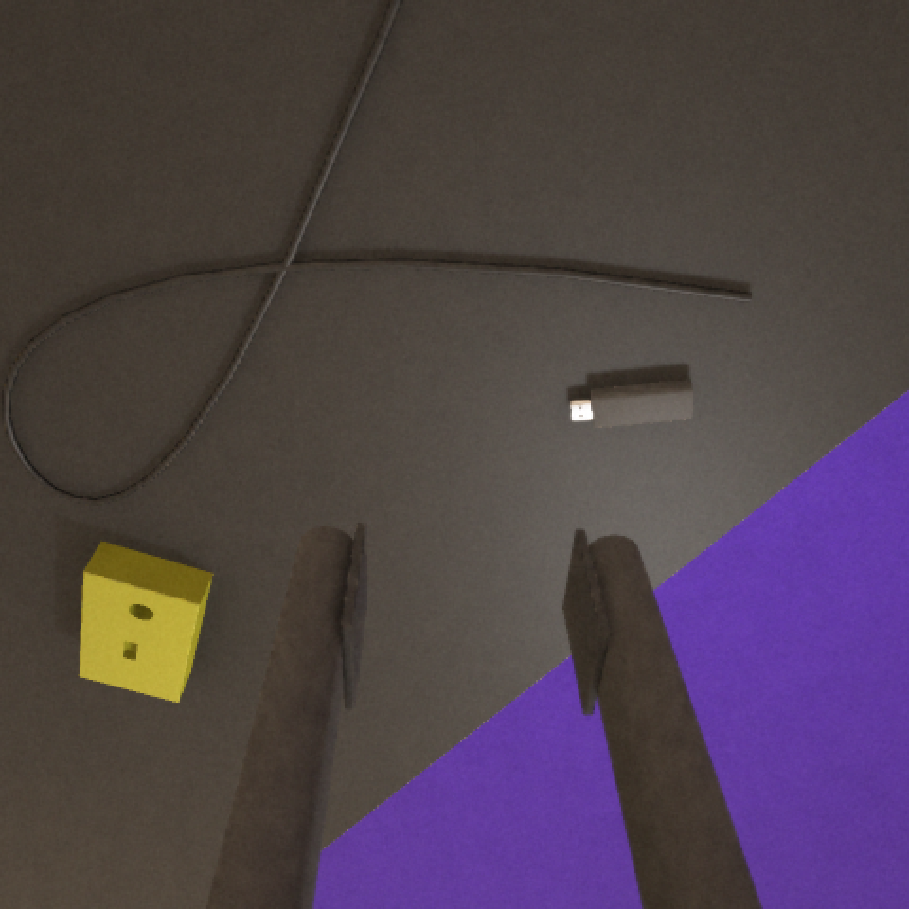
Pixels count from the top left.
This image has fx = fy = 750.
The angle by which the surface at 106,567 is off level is 89°.
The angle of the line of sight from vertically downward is 41°.
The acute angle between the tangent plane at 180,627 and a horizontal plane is 0°.
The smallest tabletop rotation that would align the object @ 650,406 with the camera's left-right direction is 11°.
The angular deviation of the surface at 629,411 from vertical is 90°.
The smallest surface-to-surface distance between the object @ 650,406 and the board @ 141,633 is 7.1 inches.
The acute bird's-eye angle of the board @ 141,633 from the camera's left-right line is 70°.
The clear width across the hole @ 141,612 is 0.4 inches.
